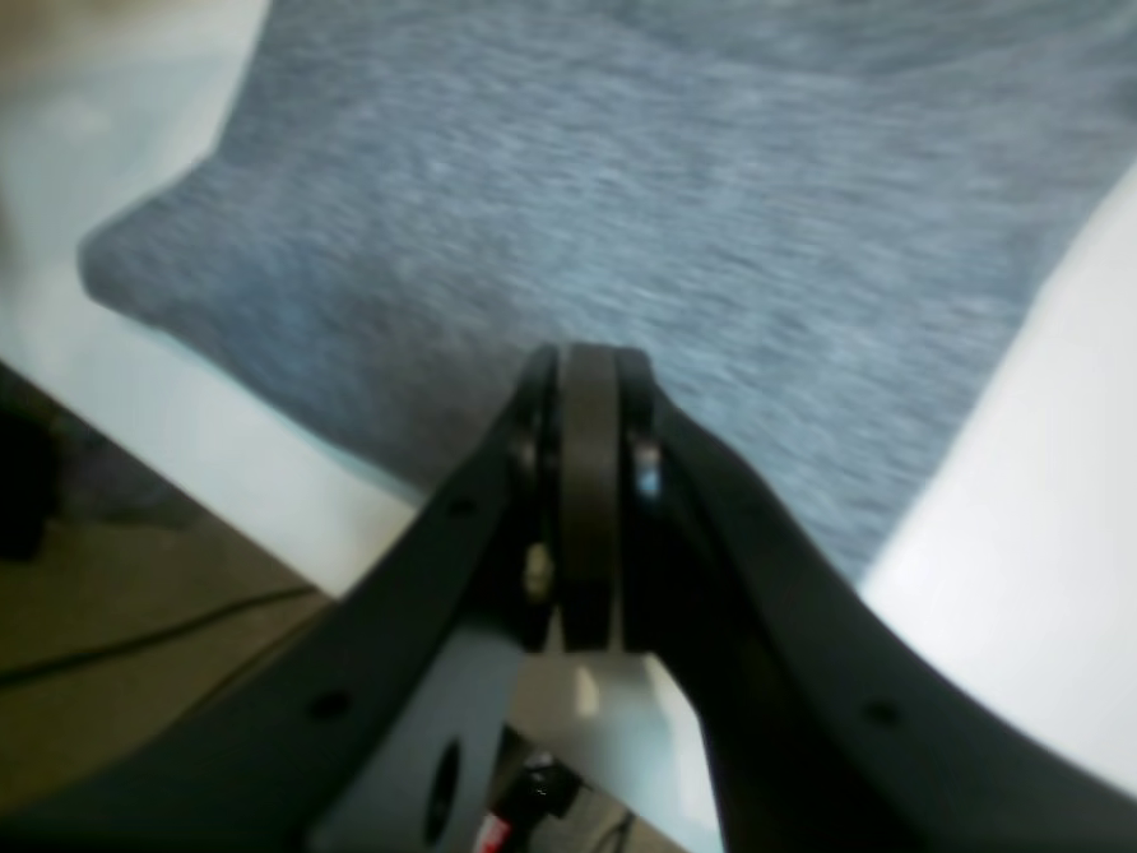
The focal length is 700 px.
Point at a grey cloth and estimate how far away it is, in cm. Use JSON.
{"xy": [766, 189], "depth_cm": 16.4}
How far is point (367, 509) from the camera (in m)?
0.18
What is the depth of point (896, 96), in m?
0.16
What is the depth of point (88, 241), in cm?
19.6
